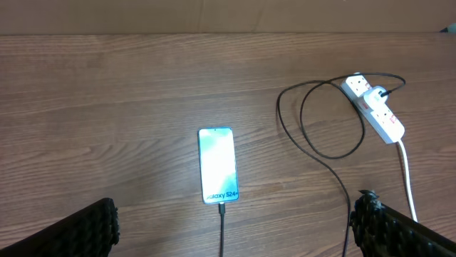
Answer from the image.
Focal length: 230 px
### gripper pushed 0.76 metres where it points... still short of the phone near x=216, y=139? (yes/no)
no

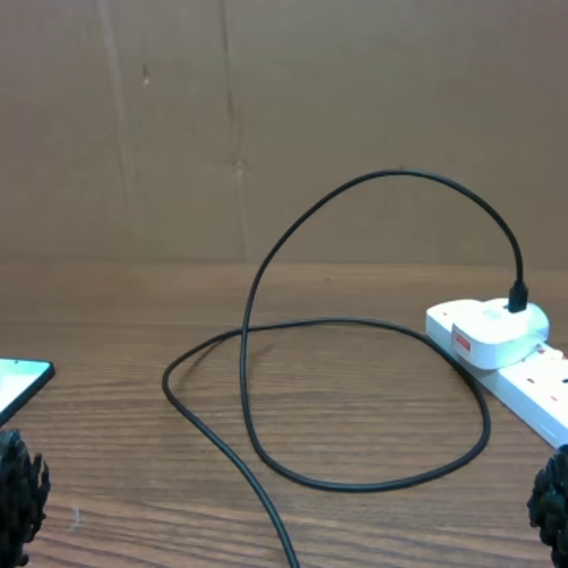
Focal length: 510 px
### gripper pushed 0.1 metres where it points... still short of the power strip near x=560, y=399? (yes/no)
yes

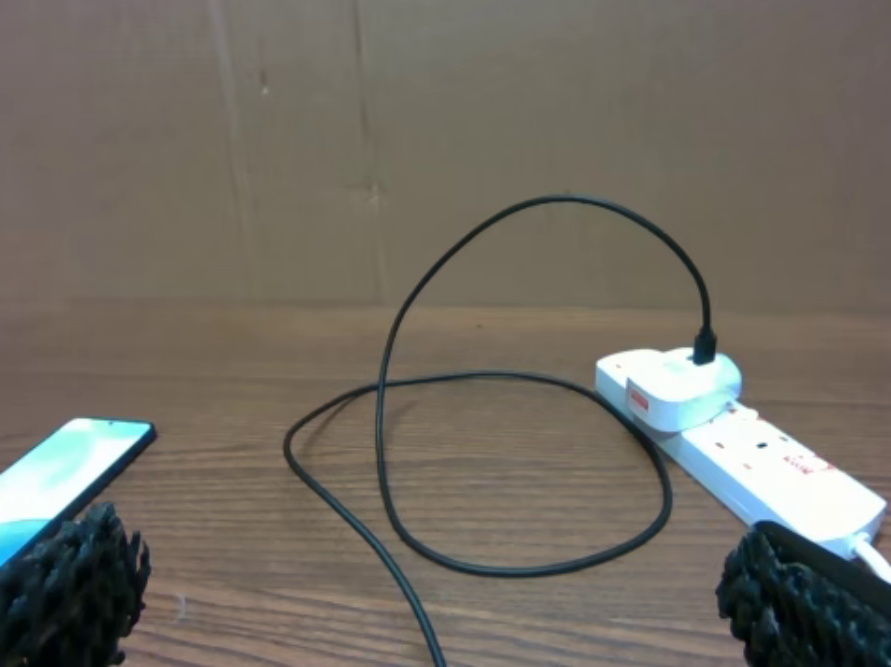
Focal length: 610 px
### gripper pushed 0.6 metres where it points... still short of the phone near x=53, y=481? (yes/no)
no

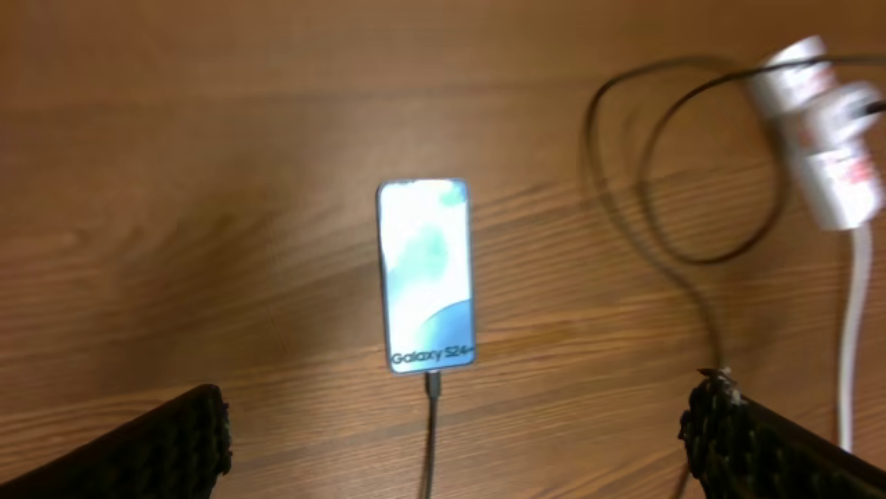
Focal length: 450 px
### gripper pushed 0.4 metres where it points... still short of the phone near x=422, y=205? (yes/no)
no

